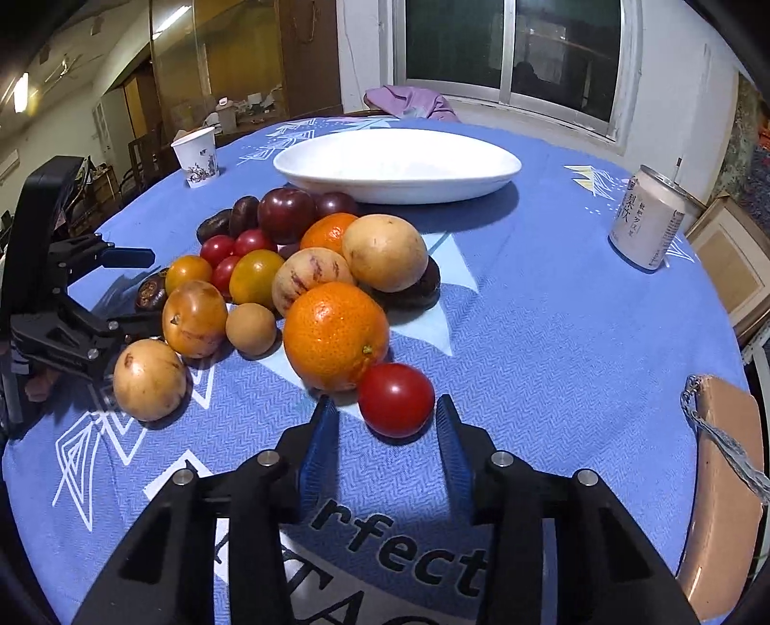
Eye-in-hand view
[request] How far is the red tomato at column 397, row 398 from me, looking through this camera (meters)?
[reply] 0.108 m
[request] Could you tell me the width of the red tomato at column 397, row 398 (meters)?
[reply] 0.030 m
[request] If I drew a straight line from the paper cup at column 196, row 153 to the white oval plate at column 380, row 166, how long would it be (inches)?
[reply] 10.8 in
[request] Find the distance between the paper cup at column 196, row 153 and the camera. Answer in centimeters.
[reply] 30.6 cm
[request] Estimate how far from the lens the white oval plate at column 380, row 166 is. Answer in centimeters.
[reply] 30.8 cm
